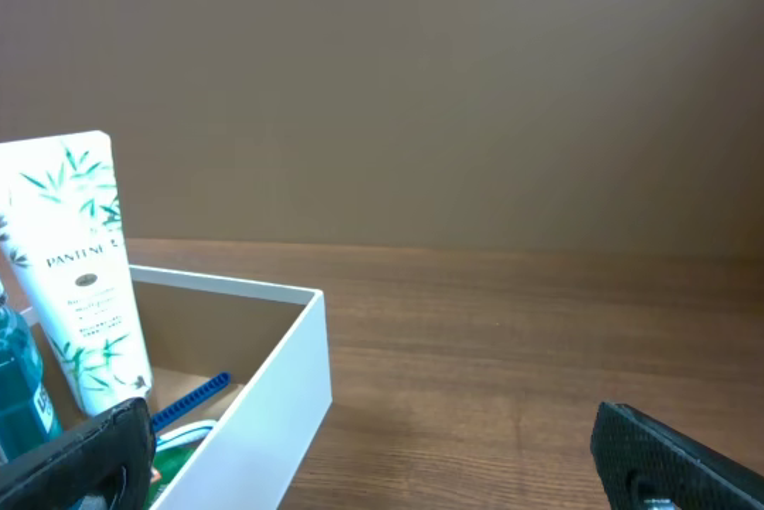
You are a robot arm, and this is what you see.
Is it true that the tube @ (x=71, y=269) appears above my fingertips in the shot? yes
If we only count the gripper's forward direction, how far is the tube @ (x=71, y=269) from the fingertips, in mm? 174
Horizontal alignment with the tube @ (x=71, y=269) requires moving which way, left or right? left
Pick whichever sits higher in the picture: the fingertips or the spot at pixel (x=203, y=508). the fingertips
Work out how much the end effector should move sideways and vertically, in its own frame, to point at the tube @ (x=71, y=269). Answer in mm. left 191, down 53
